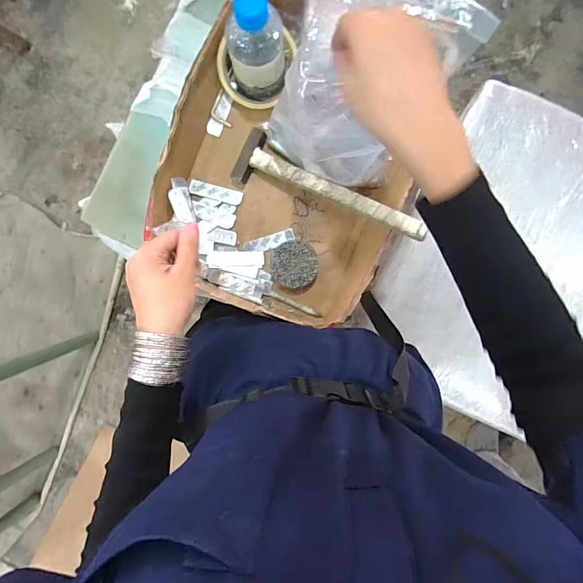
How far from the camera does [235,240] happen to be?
1.622 ft

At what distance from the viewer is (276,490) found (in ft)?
0.64

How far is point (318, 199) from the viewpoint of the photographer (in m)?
0.50

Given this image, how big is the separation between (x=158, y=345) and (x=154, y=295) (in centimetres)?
4.4

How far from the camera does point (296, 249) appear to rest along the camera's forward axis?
49.1cm

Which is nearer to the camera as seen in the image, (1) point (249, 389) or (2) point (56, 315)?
(1) point (249, 389)

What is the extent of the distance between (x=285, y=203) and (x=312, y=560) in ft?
1.32

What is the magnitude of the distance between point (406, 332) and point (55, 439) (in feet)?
4.16

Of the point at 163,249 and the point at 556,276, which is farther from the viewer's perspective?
the point at 556,276

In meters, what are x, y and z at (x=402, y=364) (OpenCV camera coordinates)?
(0.117, 0.077, 0.425)

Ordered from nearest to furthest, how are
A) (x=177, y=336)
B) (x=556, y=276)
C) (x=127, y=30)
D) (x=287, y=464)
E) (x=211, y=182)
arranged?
(x=287, y=464) < (x=177, y=336) < (x=211, y=182) < (x=556, y=276) < (x=127, y=30)

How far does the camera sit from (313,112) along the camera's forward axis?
1.442 ft

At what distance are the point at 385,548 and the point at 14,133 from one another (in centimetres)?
157.5

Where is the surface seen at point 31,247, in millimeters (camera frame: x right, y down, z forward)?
(-849, -143, 1314)

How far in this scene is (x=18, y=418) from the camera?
134.7 cm

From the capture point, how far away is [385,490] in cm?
19.8

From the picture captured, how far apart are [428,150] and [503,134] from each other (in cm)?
48.5

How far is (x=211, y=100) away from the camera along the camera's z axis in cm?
47.9

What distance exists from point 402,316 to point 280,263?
29.1 cm

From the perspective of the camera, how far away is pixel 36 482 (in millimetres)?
1415

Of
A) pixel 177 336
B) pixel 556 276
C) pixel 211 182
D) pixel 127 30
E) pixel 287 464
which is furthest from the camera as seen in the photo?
pixel 127 30

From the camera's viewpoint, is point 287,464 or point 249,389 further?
point 249,389

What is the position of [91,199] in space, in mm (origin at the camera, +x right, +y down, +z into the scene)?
(-243, -112, 489)
